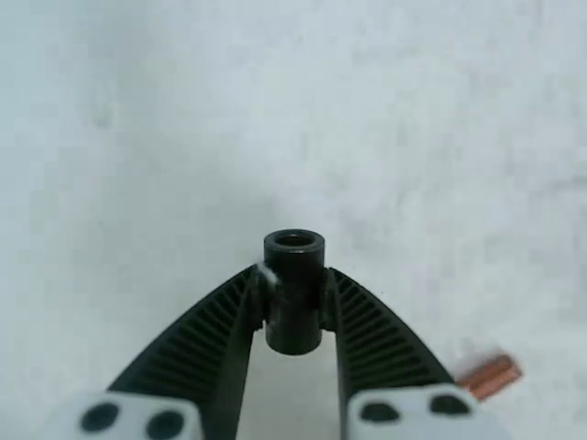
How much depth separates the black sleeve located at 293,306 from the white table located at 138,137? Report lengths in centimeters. 4.1 cm
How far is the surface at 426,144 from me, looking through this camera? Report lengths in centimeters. 13.1 cm
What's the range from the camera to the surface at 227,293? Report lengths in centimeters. 11.8 cm
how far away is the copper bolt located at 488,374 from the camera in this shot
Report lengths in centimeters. 14.2 cm
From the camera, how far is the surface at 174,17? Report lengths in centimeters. 14.7 cm
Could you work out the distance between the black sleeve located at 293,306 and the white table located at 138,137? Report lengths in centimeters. 9.4 cm
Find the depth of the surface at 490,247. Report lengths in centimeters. 13.3 cm
